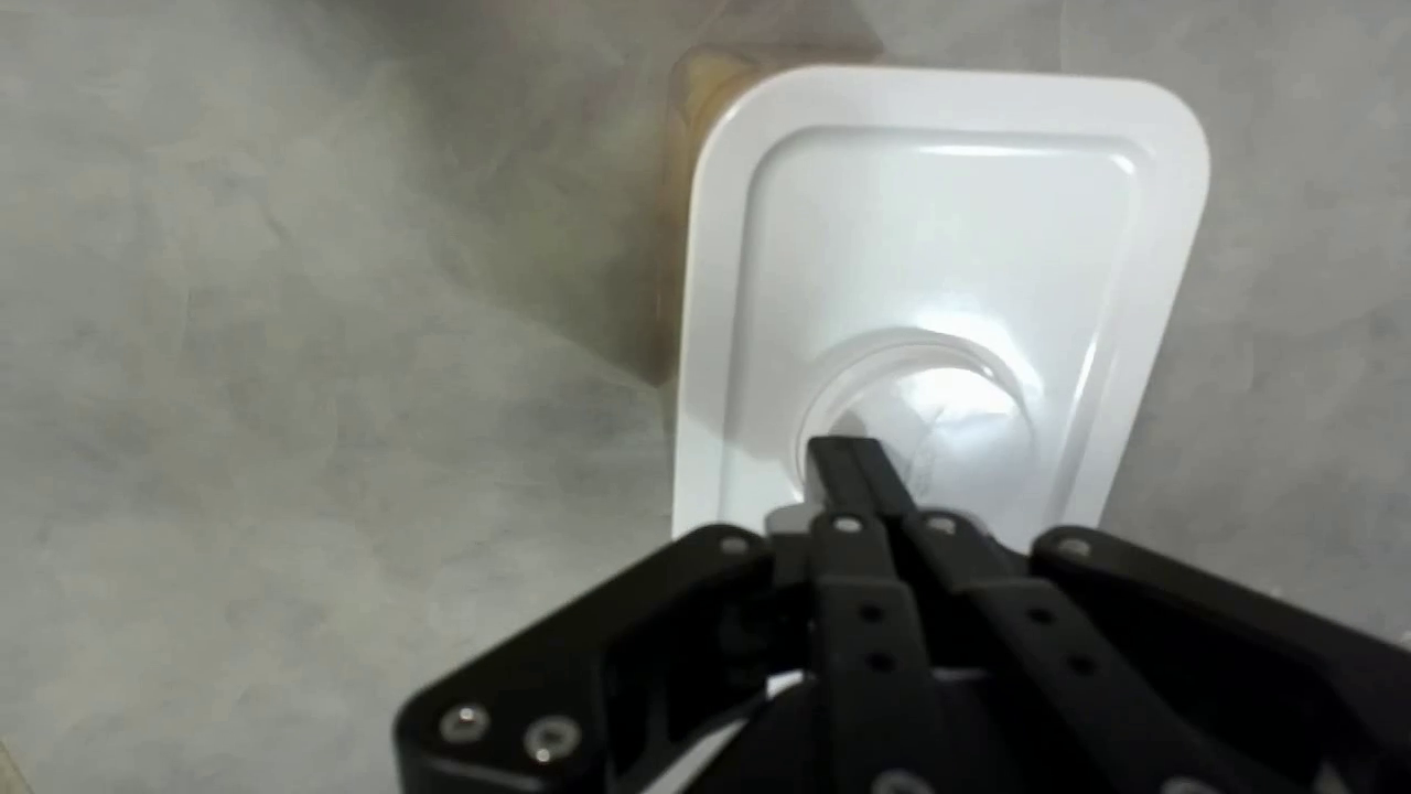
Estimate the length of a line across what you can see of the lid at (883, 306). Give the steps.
Actual size ≈ 11.0 cm
Edges: (682, 297), (1169, 320)
Size in pixels = √((1169 − 682)² + (320 − 297)²) = 488 px
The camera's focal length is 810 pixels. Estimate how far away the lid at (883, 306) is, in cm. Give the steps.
Depth = focal length × actual size / size in pixels = 810 × 11.0 / 488 = 18.3 cm
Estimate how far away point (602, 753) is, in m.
0.086
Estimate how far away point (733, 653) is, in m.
0.121
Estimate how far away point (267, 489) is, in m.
0.359
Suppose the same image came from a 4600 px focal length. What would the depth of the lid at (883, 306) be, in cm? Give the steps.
Depth = focal length × actual size / size in pixels = 4600 × 11.0 / 488 = 103.7 cm
